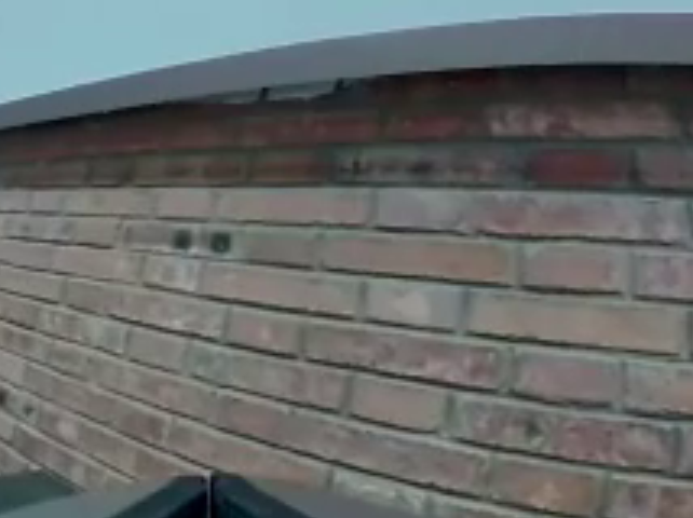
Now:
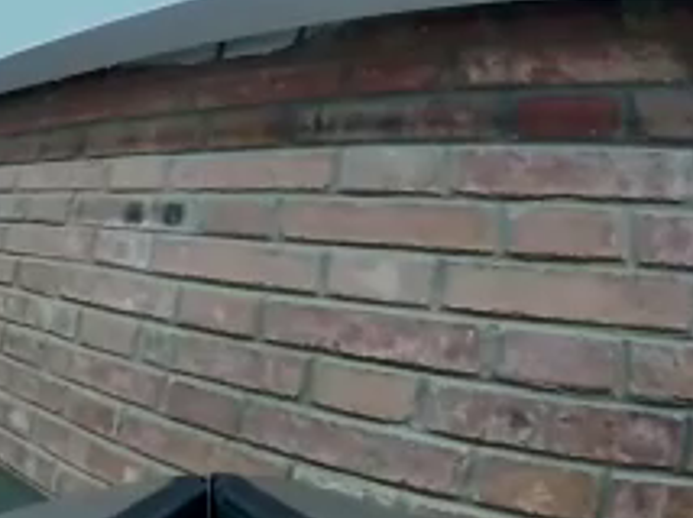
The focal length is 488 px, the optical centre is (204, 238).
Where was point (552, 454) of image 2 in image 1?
[560, 459]
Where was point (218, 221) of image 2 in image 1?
[264, 251]
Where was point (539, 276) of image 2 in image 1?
[549, 306]
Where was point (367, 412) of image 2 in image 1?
[401, 423]
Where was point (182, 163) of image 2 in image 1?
[229, 196]
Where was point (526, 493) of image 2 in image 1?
[538, 492]
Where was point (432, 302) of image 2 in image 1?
[457, 327]
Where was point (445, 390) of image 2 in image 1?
[469, 403]
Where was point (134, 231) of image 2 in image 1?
[182, 257]
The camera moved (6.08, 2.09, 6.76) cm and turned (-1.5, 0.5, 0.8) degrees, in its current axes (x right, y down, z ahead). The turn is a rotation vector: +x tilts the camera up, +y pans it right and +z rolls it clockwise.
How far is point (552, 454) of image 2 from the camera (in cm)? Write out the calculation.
Match in image 1: (560, 459)
Lens distortion: too large to triangulate
Estimated depth: about 36.5 cm
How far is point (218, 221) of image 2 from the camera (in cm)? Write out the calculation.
Match in image 1: (264, 251)
Lens distortion: small
Without the rotation = (264, 251) rotated by (1.5, -0.5, -0.8) degrees = (260, 237)
Parallax in x = 260 - 218 = 42 px
Pixels from centre = 260 - 204 = 56 px
Depth = (focal length * move right - pixels from centre * move ahead) / parallax = (488 * 6.08 - 56 * 6.76) / 42 = (2967.04 - 378.56) / 42 = 2588.48 / 42 = 61.6 cm
